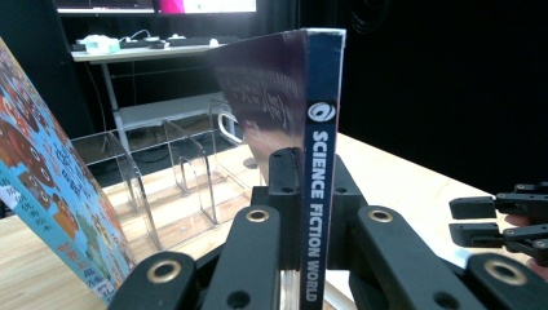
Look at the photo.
Going by depth from the camera, is pixel (106, 102) the nearer one relative to pixel (79, 56)? Write 1 for yes and 0 for no. -> 0
Going by depth from the camera, is pixel (200, 72) the nearer one relative to the colourful picture book near (45, 194)? Write 1 for yes and 0 for no. -> 0
Going by depth from the camera, is pixel (151, 206) the nearer one relative to pixel (12, 146)? Write 1 for yes and 0 for no. -> 0
Going by depth from the camera, is pixel (244, 226) the nearer one relative to pixel (126, 256)? Write 1 for yes and 0 for no. -> 1
